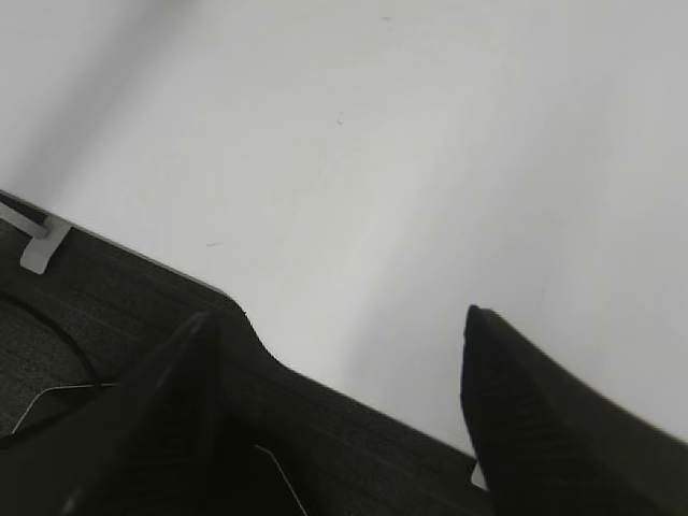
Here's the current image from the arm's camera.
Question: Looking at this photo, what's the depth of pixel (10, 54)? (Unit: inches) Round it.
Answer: It's roughly 16 inches from the lens.

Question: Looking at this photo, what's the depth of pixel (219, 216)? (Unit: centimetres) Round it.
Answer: About 35 centimetres from the camera.

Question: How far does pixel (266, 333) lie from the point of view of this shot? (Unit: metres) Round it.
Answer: It's 0.32 metres away.

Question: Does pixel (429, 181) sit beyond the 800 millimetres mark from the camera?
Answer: No

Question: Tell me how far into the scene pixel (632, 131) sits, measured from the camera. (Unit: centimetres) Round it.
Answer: The depth is 36 centimetres.

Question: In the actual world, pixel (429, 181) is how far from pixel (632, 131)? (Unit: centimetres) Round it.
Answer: Roughly 14 centimetres in a straight line.

